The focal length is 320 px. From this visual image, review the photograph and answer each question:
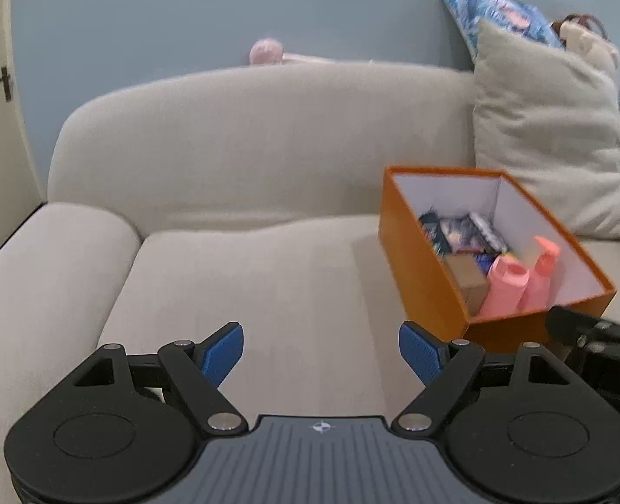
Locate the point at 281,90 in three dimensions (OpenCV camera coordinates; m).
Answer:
(-0.051, -0.273, 0.507)

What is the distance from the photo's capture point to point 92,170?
0.522 meters

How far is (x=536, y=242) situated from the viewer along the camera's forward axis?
0.369m

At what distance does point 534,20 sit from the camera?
2.201 feet

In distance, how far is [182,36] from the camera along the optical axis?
0.671m

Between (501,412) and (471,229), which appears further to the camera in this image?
(471,229)

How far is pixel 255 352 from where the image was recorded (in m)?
0.357

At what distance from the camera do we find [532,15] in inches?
26.44

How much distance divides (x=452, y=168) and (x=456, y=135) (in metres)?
0.164

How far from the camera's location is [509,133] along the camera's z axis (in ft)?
1.502

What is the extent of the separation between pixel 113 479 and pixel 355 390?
30.6 cm

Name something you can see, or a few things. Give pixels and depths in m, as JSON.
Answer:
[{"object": "beige sofa", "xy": [255, 272], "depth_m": 0.457}]

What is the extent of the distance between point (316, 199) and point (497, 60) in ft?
1.378

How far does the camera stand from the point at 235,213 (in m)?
0.563

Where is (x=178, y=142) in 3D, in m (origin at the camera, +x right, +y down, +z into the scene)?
(-0.232, -0.191, 0.518)

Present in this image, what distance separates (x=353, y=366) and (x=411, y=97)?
1.533 ft

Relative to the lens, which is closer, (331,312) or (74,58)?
(331,312)

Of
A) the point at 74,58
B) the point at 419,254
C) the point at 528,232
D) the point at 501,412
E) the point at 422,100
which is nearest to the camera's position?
the point at 501,412
